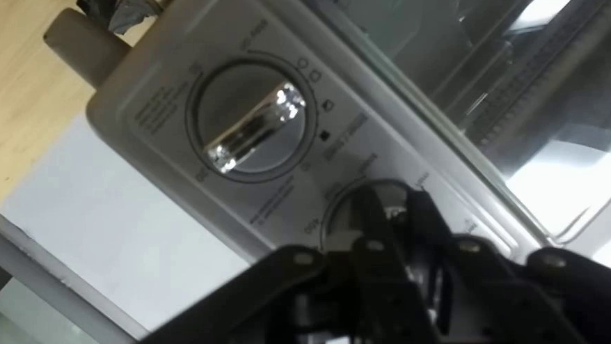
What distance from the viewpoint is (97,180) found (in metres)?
0.642

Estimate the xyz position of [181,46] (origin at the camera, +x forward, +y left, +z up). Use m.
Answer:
(0.168, 0.041, 0.042)

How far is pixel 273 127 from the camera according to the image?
0.171m

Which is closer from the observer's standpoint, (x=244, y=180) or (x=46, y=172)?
(x=244, y=180)

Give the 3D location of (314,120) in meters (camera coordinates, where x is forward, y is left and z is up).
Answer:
(0.174, -0.003, 0.018)

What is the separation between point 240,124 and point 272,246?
4.5 centimetres

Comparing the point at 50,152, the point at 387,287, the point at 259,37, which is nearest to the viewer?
the point at 387,287

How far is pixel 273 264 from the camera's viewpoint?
11.8 centimetres

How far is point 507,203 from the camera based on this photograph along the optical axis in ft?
0.607

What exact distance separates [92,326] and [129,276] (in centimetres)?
8.4

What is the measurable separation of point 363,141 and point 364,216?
1.34 inches

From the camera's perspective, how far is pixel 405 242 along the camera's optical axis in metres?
0.164

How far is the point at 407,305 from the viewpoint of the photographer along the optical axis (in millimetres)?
97

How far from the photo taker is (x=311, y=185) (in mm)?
178

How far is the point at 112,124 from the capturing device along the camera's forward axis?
17.2 centimetres

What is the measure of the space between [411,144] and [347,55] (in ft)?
0.125

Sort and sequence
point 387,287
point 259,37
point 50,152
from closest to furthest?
point 387,287 < point 259,37 < point 50,152

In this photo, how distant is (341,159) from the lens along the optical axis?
0.177 m

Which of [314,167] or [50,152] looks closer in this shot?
[314,167]

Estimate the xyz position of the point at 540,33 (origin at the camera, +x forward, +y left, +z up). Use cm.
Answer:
(18.9, -8.7, 5.2)

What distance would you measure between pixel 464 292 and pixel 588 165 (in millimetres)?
123

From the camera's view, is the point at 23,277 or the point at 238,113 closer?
the point at 238,113

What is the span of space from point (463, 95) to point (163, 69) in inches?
4.29
